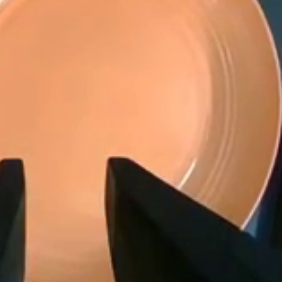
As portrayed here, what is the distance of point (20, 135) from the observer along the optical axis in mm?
370

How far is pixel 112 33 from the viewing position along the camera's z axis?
0.40 m

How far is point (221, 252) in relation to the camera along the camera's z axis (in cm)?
7.4

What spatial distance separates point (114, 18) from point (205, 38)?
7.1 centimetres

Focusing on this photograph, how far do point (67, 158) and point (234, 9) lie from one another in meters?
0.15

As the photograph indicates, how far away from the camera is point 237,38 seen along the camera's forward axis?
0.43 m

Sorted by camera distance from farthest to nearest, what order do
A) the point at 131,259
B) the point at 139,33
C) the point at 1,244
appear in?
the point at 139,33 → the point at 131,259 → the point at 1,244

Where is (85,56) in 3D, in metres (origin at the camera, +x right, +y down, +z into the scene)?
(-0.038, -0.056, 0.388)

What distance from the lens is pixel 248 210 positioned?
0.43 meters

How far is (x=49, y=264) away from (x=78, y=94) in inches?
4.39

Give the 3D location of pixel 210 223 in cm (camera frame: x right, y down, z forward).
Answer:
(0.9, 1.1, 8.3)

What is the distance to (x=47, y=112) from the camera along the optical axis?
0.38 m

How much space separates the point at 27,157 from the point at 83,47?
82mm

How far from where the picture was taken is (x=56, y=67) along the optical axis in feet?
1.24

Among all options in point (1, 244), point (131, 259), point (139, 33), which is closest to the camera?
point (1, 244)

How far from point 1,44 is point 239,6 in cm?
16.8

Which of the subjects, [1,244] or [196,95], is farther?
[196,95]

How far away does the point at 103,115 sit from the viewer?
40.0cm

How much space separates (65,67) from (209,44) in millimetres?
110

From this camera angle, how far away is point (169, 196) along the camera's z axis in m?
0.09

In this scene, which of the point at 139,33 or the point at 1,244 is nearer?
the point at 1,244

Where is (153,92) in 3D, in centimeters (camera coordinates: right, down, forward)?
(0.7, -3.4, 41.8)
